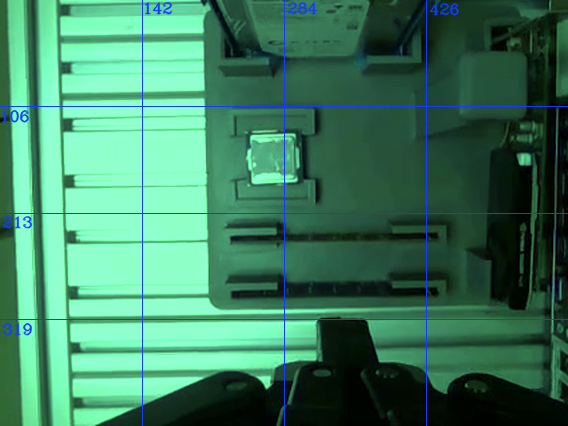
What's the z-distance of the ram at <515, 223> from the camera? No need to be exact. 289 millimetres
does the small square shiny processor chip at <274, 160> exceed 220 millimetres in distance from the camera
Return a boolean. True
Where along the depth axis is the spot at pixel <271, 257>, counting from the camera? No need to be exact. 362 millimetres
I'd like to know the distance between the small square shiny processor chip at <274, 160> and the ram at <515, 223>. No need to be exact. 152 millimetres
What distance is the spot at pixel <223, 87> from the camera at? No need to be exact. 356 millimetres
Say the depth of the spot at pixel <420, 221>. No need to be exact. 358 millimetres
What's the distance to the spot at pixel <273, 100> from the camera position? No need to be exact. 355 millimetres
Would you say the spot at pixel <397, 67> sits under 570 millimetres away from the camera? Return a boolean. True
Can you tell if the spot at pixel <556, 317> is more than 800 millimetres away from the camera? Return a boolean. False
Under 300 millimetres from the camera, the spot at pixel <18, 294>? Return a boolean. False
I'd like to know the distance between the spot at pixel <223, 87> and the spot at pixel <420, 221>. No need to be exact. 161 millimetres
